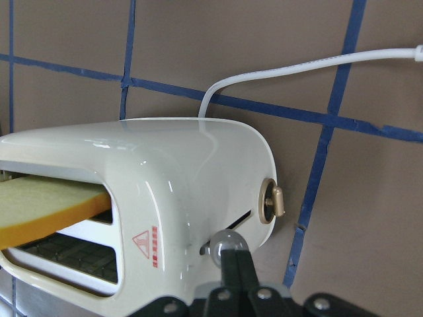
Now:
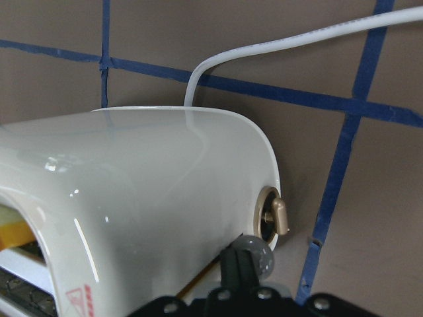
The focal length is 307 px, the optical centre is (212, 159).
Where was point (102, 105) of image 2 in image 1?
[120, 117]
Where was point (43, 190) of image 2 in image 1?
[122, 163]
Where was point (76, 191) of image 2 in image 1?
[144, 162]
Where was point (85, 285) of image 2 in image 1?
[153, 227]
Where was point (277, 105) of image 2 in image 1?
[271, 118]
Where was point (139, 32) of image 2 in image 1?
[158, 58]
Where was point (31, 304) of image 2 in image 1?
[81, 264]
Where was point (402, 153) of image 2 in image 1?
[364, 154]
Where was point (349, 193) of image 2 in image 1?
[326, 186]
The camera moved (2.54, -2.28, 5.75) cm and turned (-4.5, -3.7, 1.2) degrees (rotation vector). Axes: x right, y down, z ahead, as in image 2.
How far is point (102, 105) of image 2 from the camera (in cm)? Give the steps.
Match in image 1: (120, 117)
Lens distortion: small
With the camera's turn undone = (120, 117) rotated by (4.5, 3.7, -1.2) degrees = (139, 95)
Parallax in x = 139 - 102 = 37 px
Pixels from centre = 139 - 212 = -73 px
Depth = (focal length * move right - pixels from centre * move ahead) / parallax = (307 * 2.54 - (-73) * 5.75) / 37 = (779.78 - (-419.75)) / 37 = 1199.53 / 37 = 32.4 cm
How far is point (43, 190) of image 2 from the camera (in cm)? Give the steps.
Match in image 1: (122, 163)
Lens distortion: small
With the camera's turn undone = (122, 163) rotated by (4.5, 3.7, -1.2) degrees = (143, 141)
Parallax in x = 143 - 43 = 100 px
Pixels from centre = 143 - 212 = -69 px
Depth = (focal length * move right - pixels from centre * move ahead) / parallax = (307 * 2.54 - (-69) * 5.75) / 100 = (779.78 - (-396.75)) / 100 = 1176.53 / 100 = 11.8 cm
